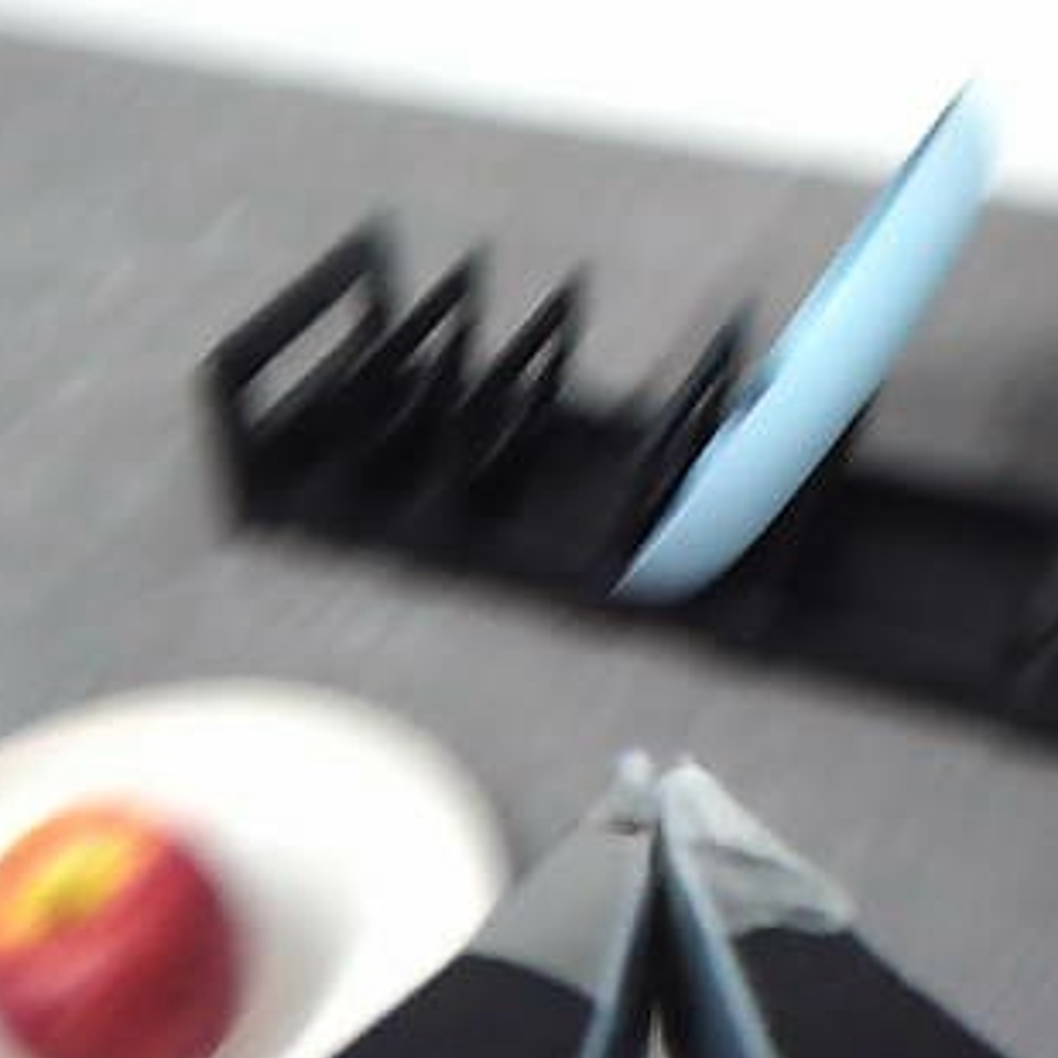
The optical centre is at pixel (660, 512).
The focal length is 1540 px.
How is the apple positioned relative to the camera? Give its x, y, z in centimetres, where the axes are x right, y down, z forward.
(-13.6, 10.6, 37.9)
